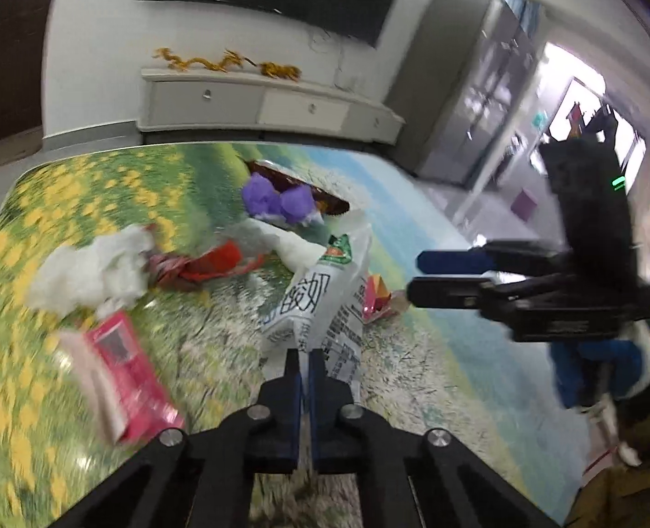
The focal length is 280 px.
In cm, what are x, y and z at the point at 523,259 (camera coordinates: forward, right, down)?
(16.9, 14.5, -0.6)

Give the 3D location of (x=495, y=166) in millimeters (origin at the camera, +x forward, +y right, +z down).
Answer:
(2523, 1860, -1072)

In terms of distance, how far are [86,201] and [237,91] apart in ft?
4.263

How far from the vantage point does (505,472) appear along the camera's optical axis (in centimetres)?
14.0

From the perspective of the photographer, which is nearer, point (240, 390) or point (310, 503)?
point (310, 503)

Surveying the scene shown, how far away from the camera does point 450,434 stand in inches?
2.57

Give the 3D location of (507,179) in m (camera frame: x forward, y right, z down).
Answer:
(3.258, 2.590, -1.229)

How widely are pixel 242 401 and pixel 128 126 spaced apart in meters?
1.712

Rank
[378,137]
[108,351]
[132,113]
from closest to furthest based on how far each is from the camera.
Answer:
[108,351]
[132,113]
[378,137]

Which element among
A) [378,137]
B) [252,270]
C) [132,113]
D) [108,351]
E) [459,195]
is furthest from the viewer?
[459,195]

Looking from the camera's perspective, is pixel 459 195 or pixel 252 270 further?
pixel 459 195

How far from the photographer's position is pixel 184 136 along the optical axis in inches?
50.57

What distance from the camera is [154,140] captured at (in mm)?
1185

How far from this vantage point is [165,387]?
121mm

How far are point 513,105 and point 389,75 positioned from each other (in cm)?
128.2

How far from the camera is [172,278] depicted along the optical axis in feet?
0.506

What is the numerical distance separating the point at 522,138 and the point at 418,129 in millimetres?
2024

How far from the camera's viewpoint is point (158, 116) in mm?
1029

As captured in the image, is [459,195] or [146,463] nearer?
[146,463]

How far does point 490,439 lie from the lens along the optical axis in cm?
16.1

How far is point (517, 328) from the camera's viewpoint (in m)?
0.107

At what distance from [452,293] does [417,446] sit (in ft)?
0.326

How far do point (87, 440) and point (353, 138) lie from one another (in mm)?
2058
